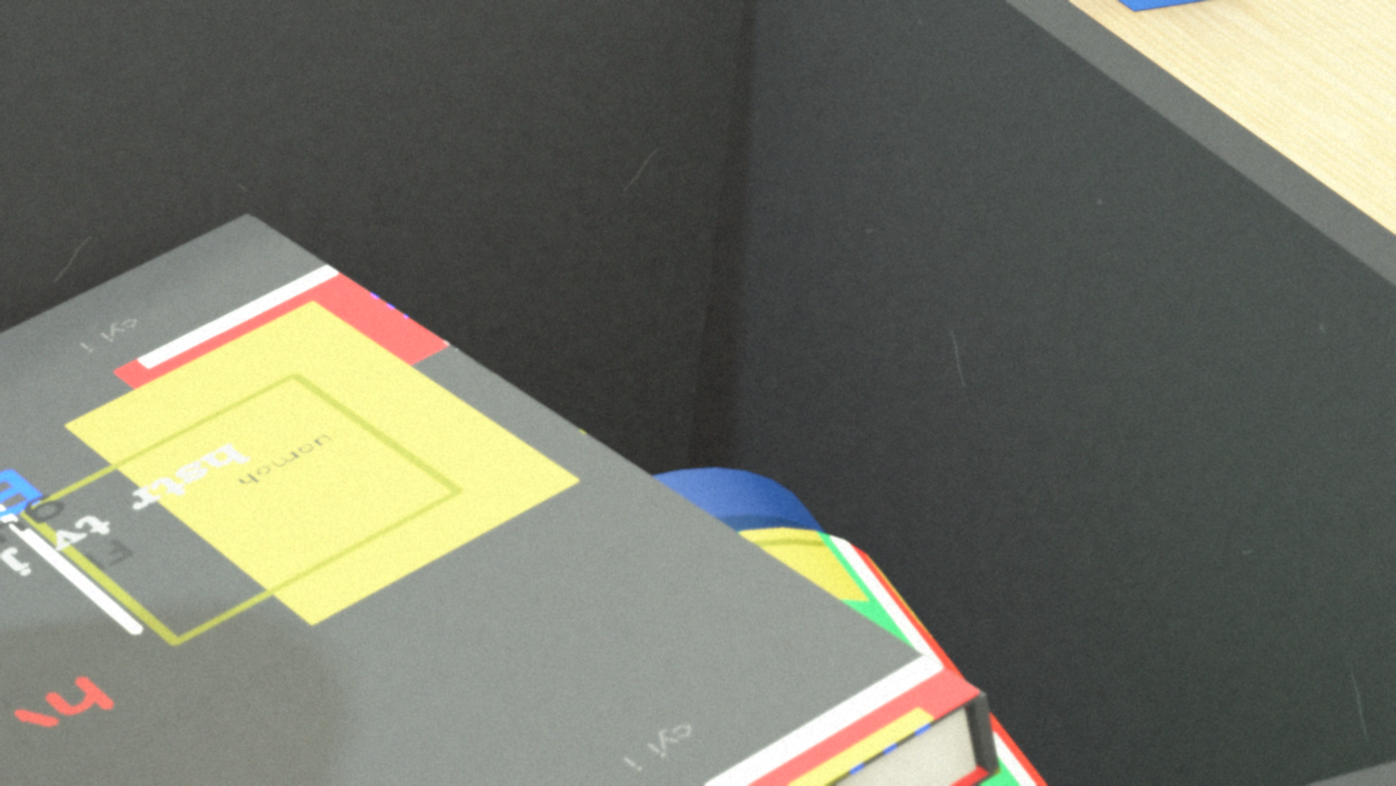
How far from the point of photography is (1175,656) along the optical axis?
0.62 metres

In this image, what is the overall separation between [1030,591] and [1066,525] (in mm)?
18

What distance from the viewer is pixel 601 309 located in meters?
0.73

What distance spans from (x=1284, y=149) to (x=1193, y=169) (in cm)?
223.5

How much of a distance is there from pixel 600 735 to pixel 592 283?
23.2cm

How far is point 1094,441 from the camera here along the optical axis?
63.3 cm

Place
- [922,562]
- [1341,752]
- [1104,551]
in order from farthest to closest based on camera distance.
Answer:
[922,562], [1104,551], [1341,752]

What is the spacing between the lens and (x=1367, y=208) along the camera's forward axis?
272.8 cm

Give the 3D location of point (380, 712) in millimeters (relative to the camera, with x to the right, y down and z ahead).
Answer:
(-43, 43, 515)

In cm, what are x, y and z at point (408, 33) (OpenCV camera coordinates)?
(-5.1, -6.3, 67.5)

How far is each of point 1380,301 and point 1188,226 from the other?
0.05 meters

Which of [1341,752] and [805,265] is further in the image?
[805,265]

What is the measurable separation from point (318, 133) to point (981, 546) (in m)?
0.14

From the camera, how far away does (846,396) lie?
701mm

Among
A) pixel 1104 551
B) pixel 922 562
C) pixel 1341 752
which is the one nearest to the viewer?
pixel 1341 752

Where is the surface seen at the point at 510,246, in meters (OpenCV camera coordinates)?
(-0.035, -0.027, 0.709)

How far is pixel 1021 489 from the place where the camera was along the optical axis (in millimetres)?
655

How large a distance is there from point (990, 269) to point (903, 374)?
3.7cm

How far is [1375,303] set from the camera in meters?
0.56

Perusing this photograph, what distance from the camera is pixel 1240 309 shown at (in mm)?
593

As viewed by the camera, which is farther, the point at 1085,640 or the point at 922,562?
the point at 922,562

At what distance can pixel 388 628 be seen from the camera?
1.744 ft

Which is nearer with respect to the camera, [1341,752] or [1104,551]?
[1341,752]
